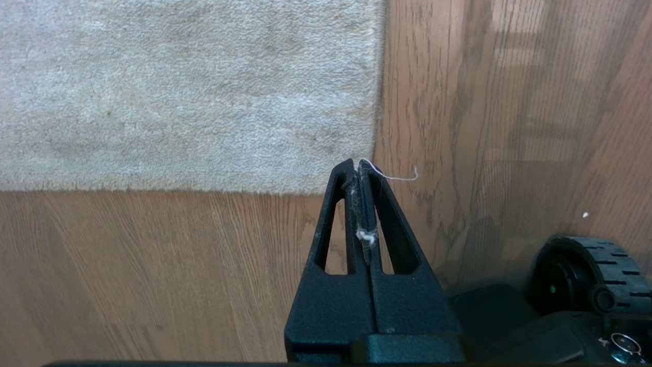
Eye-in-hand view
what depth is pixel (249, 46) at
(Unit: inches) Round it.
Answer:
I'd estimate 15 inches.
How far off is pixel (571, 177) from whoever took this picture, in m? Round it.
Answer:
I'd say 0.45 meters.
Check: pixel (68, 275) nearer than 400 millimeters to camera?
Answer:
No.
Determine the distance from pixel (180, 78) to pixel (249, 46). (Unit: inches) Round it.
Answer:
The distance is about 4 inches.
